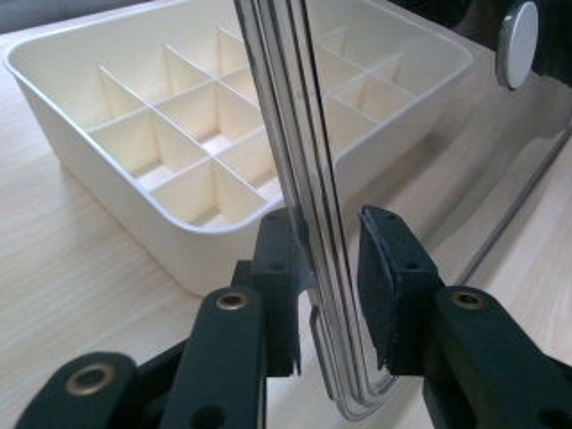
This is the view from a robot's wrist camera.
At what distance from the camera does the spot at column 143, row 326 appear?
214 millimetres
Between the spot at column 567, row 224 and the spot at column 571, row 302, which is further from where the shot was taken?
the spot at column 567, row 224
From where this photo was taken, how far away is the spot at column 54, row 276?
224 millimetres
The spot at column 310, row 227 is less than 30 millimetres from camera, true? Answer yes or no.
no
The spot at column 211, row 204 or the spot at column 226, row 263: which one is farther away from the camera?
the spot at column 211, row 204
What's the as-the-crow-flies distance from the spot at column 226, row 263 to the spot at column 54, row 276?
109 millimetres
